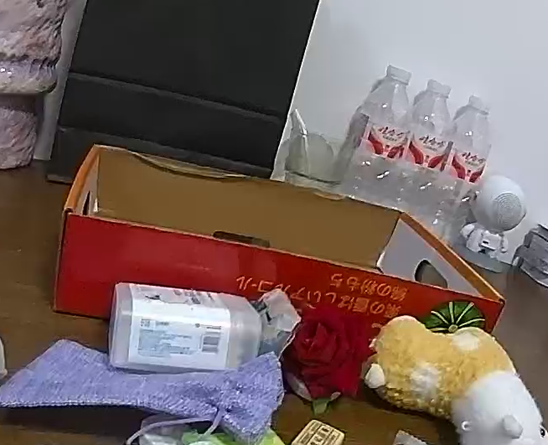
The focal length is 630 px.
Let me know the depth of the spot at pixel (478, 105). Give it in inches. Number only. 34
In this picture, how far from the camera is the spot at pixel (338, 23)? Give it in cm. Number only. 83
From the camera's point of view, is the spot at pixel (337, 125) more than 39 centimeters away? yep
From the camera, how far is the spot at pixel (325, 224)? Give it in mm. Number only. 669
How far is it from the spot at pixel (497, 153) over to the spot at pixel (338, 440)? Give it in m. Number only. 0.70
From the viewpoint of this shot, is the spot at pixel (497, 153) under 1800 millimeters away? yep
